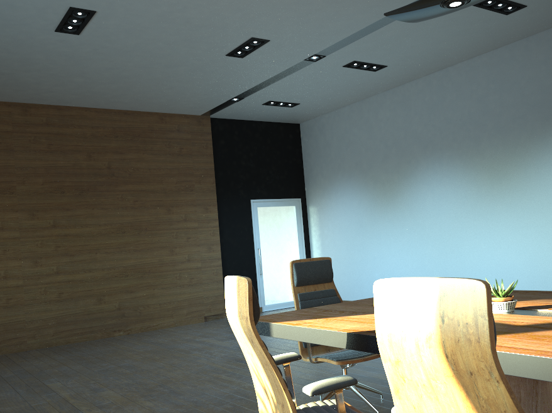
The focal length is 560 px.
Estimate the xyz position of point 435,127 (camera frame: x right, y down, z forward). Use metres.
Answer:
(2.47, -1.22, 8.71)

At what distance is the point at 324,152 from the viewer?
35.9 ft

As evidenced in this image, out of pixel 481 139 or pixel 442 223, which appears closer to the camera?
pixel 481 139

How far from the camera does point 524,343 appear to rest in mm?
2109

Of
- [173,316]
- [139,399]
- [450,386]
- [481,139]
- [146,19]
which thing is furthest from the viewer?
[173,316]

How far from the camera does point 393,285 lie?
1.62 meters

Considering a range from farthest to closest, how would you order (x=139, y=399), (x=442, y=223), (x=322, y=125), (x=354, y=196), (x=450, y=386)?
(x=322, y=125)
(x=354, y=196)
(x=442, y=223)
(x=139, y=399)
(x=450, y=386)

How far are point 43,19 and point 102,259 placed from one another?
424 cm

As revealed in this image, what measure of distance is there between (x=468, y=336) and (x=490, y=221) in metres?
7.03

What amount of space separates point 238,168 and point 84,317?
390 centimetres

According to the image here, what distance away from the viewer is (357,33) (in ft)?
22.3

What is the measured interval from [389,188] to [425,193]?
789mm

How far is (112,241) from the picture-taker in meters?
9.00

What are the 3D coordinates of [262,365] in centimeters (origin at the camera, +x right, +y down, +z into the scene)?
(-6, 70, 241)

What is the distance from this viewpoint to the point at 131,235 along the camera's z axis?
9.18 metres

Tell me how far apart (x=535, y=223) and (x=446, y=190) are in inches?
59.1

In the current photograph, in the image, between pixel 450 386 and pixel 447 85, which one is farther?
pixel 447 85

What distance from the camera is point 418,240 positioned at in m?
9.04

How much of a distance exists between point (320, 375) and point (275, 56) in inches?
165

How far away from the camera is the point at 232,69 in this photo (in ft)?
25.5

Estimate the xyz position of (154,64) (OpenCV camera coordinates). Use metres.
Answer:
(-1.57, -1.84, 7.27)

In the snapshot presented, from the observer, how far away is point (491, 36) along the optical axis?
24.0 feet

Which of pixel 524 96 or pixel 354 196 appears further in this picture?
pixel 354 196
